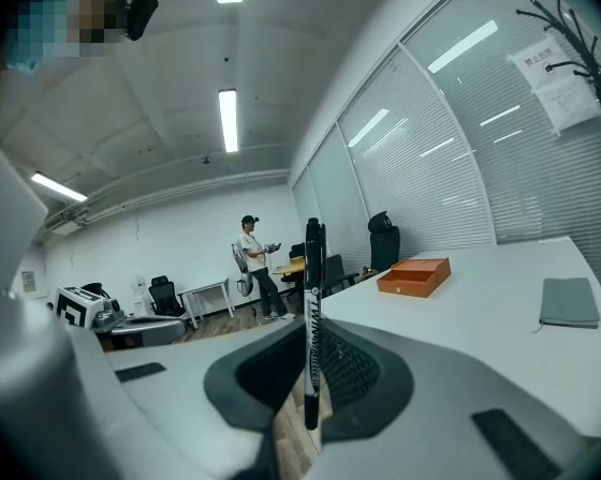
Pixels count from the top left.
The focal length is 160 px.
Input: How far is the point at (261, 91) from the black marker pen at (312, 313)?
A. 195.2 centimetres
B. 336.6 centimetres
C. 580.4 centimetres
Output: B
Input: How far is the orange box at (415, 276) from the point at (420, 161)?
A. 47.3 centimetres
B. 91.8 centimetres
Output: B
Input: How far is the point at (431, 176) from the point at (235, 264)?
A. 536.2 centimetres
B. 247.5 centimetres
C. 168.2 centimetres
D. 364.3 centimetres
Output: D
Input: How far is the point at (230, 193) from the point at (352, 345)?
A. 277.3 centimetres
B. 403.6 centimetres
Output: B
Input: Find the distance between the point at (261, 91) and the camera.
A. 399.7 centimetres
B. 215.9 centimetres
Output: B
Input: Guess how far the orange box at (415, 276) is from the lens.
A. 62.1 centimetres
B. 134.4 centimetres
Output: A
